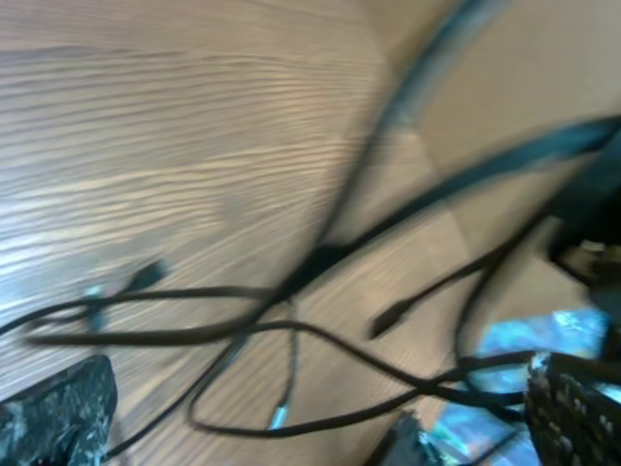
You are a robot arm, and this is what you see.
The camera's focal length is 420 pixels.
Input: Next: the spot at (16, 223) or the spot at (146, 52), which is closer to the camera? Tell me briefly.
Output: Should be the spot at (16, 223).
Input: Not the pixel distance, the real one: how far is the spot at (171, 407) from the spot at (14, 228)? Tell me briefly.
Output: Approximately 0.172 meters.
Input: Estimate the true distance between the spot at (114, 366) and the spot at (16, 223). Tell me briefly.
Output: Straight line: 0.122 meters.
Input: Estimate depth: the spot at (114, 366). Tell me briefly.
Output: Estimated at 0.312 meters.
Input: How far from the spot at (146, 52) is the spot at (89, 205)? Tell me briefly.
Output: 0.178 meters
